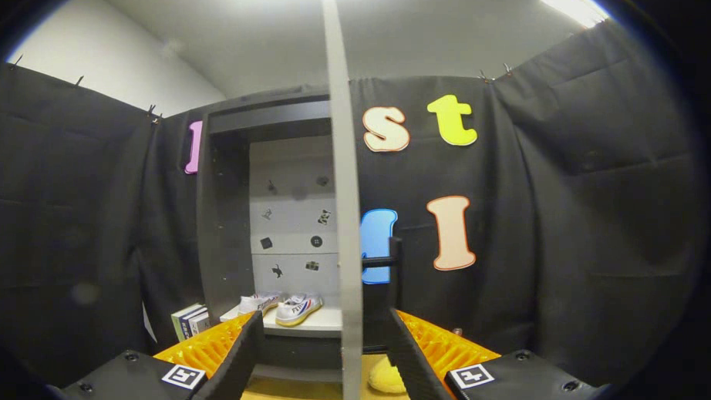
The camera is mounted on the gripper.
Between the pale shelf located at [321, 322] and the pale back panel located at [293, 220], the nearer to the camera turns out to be the pale shelf.
